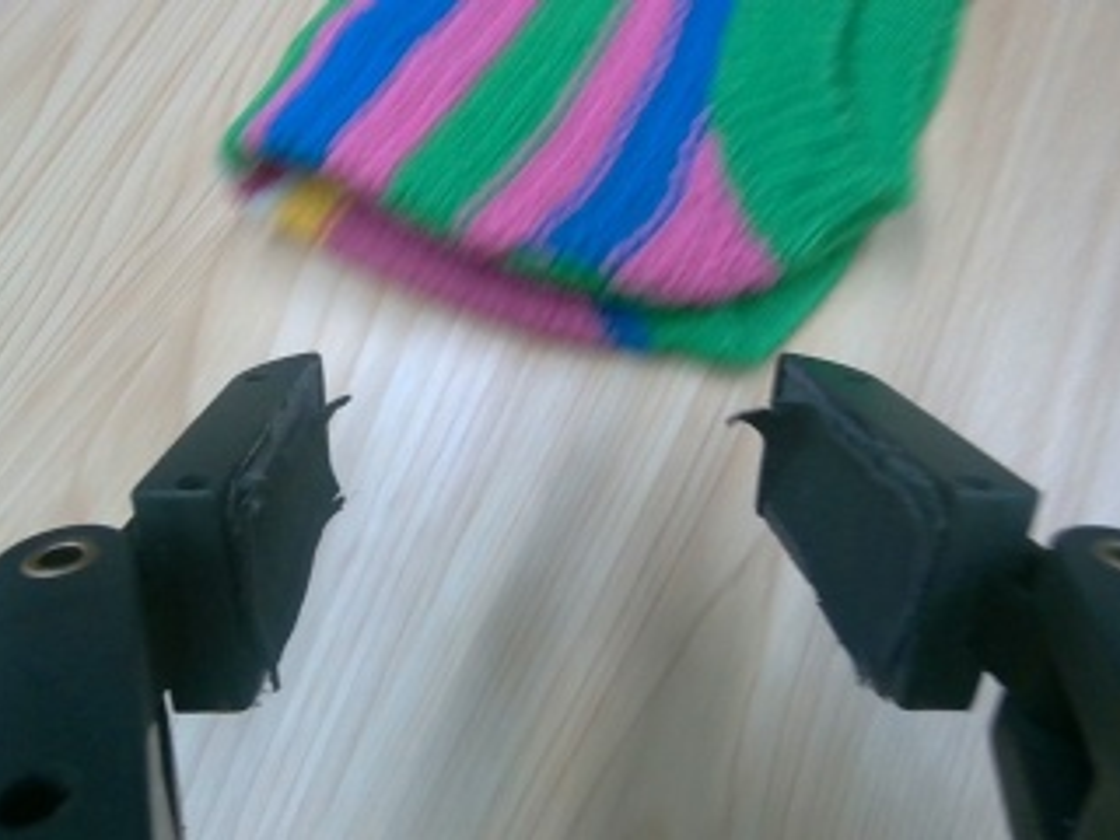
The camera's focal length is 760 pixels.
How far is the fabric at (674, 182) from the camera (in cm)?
16.6
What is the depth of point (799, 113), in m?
0.150
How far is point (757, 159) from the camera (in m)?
0.147
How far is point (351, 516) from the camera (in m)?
0.145
